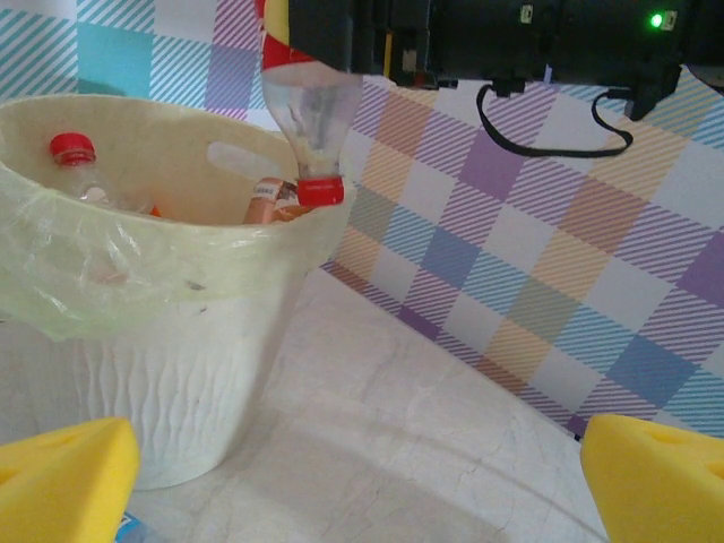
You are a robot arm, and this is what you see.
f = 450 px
The photo places the bin seen at (x=170, y=373) at a depth of 33 cm.
The depth at the spot at pixel (x=312, y=151) is 26 cm.
Looking through the camera, the spot at pixel (x=178, y=265) is about 27 cm away.
A string stretched from the spot at pixel (x=355, y=420) to the spot at pixel (x=162, y=286) would measure 37 cm.
The spot at pixel (x=95, y=32) appears at a camera distance of 48 cm.
Out of the spot at pixel (x=84, y=92) and the spot at pixel (x=104, y=247), the one further from the camera is the spot at pixel (x=84, y=92).
From the viewpoint of this photo, the spot at pixel (x=355, y=420) is 57 cm away.
